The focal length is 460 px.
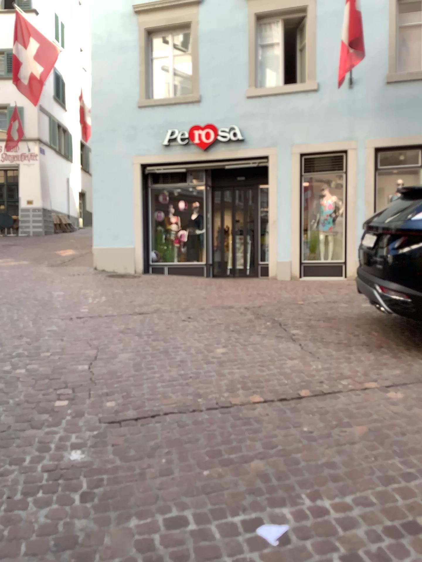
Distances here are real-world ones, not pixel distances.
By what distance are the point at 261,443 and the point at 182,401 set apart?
2.56ft

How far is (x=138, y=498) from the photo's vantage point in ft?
7.23

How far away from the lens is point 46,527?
201 centimetres

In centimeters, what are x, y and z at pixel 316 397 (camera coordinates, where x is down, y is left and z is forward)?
(85, -75, 333)

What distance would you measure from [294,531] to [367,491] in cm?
47

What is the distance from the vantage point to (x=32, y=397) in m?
3.34

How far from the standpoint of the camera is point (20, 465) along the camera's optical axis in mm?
2475

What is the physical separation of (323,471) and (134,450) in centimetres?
105

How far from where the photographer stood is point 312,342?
15.2ft

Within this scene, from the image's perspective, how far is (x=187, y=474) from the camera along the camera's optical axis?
2398 millimetres

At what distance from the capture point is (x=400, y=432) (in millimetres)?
2785

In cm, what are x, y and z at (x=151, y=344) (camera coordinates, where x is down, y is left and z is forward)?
(64, 59, 457)

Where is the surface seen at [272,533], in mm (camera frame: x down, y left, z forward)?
(1063, -253, 1938)

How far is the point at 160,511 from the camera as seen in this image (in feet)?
6.88

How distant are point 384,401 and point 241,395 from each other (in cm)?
100

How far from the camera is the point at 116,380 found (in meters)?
3.67
